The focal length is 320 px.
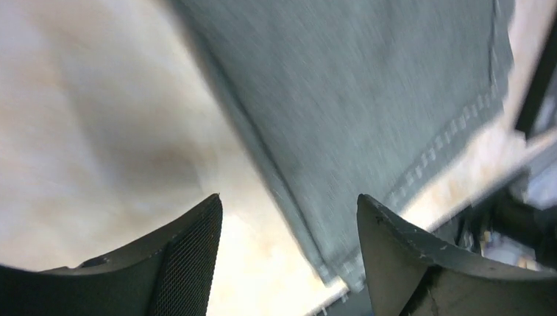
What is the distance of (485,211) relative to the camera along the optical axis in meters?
0.420

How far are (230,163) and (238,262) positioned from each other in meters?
0.067

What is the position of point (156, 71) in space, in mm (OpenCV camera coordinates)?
(-47, -34, 125)

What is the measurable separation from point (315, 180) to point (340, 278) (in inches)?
4.50

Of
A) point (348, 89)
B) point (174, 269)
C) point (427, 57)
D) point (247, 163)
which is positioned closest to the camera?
point (174, 269)

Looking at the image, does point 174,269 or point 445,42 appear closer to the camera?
point 174,269

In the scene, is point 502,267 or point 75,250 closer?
point 502,267

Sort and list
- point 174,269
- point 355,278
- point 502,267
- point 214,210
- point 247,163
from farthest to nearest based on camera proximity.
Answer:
point 355,278, point 247,163, point 214,210, point 174,269, point 502,267

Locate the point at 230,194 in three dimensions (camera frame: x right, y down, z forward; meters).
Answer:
(-0.025, 0.019, 0.168)

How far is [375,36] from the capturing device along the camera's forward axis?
0.186 metres

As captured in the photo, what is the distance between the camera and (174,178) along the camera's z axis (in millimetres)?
146

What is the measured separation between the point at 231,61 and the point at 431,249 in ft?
0.352

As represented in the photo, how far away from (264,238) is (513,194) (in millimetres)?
427

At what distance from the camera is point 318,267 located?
244 mm

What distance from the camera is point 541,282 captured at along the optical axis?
0.041 m

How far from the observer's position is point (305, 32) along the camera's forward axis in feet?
0.513

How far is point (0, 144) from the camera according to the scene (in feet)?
0.347

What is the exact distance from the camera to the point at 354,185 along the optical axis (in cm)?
23.1

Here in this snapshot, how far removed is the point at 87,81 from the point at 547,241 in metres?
0.490

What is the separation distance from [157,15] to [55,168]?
0.218 feet

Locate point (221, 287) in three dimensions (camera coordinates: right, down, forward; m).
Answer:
(-0.034, 0.078, 0.191)

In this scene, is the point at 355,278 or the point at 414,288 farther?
the point at 355,278

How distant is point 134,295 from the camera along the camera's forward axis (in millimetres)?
65
